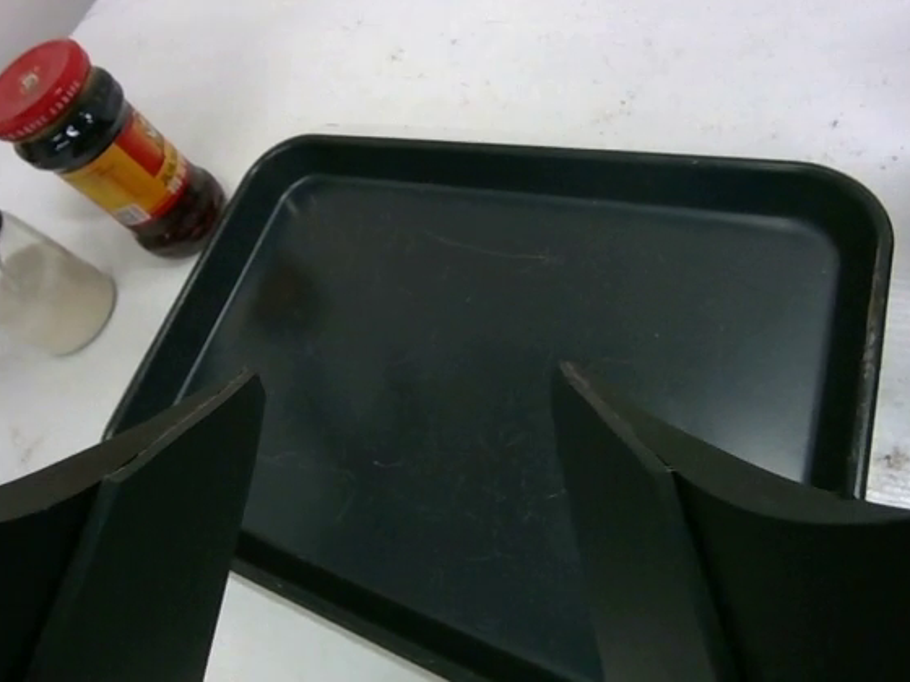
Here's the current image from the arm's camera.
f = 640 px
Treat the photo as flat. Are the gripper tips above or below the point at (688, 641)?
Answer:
above
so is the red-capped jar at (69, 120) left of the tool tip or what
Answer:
yes
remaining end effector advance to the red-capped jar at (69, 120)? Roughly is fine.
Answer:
approximately 20 cm
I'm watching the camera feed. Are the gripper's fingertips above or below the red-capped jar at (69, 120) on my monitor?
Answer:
below
